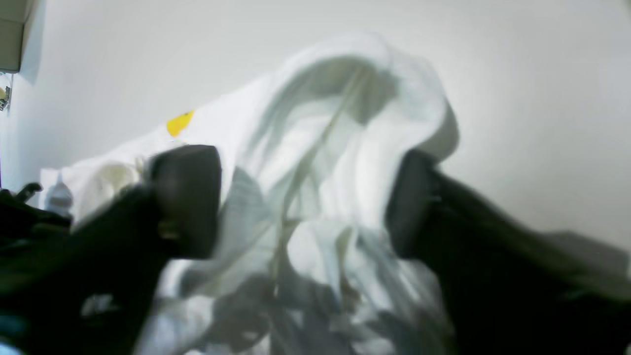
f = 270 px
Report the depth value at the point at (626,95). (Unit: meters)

The point at (626,95) sits about 0.076 m away.

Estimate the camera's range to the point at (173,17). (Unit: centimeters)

19.4 cm, roughly.

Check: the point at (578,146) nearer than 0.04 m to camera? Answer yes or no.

no

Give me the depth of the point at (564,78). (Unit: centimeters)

Close to 8.3 cm.

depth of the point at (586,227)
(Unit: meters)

Estimated at 0.081 m.

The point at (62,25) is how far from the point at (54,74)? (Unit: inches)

Somewhere around 2.4 in.

